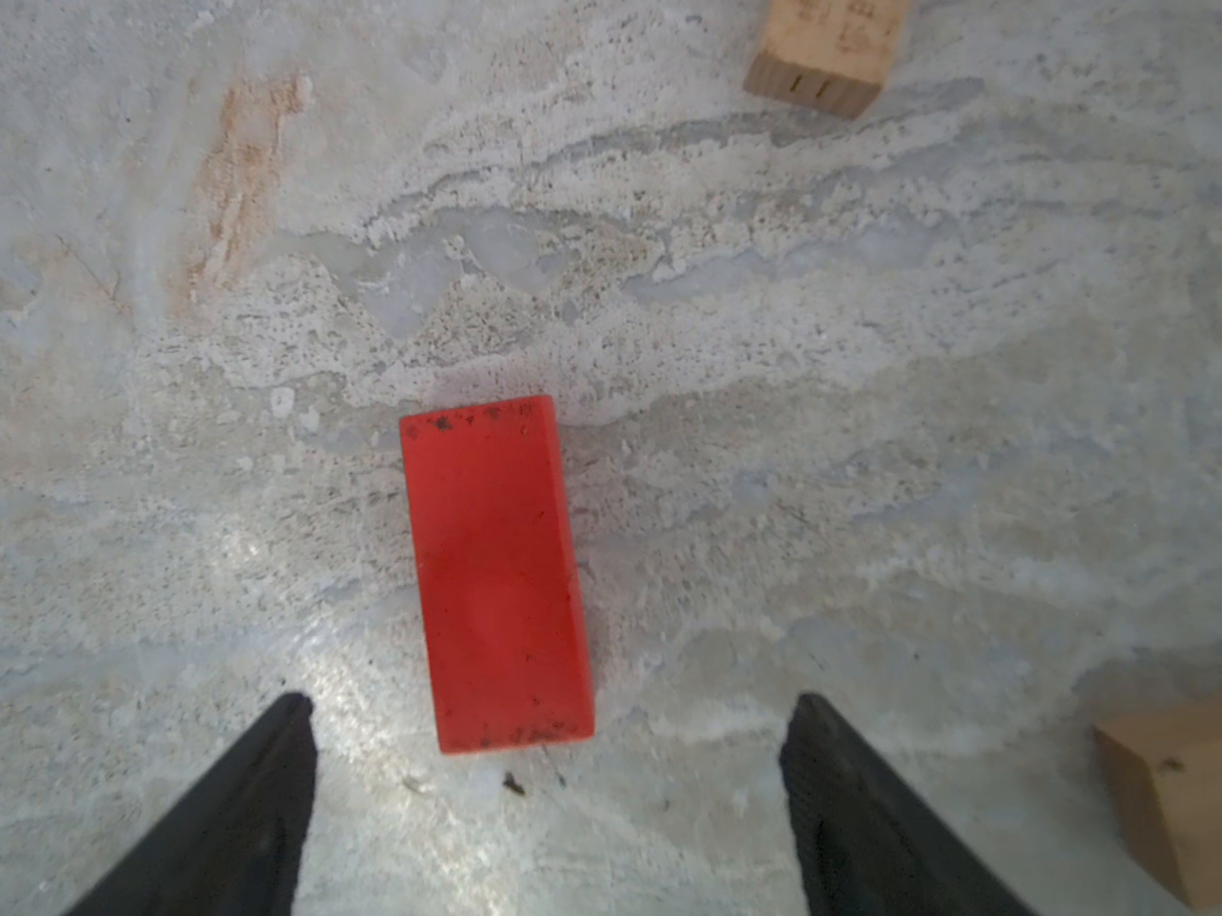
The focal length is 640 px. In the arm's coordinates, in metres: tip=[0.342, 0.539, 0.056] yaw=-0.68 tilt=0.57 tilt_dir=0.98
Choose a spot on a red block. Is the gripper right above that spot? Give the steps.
Red block: pixel (494, 570)
Going straight down, the gripper lands at: (567, 673)
Offset right in the image ≈ -0.014 m
Offset up in the image ≈ 0.017 m
Image right, in the arm's axes = (cos(yaw), sin(yaw)) = (cos(-0.68), sin(-0.68)) = (0.778, -0.629)
Image up, in the arm's axes = (-sin(yaw), cos(yaw)) = (0.629, 0.778)
Move = offset right × image right + offset up × image up = -0.014 × (0.778, -0.629) + 0.017 × (0.629, 0.778) = (0.000, 0.022) m
New position = tip + move = (0.342, 0.539) + (0.000, 0.022) = (0.342, 0.561) m
Length of the move = √(0.000² + 0.022²) = 0.022 m
Lined up (within 0.02 m)? 0.022 ≥ 0.02, so no
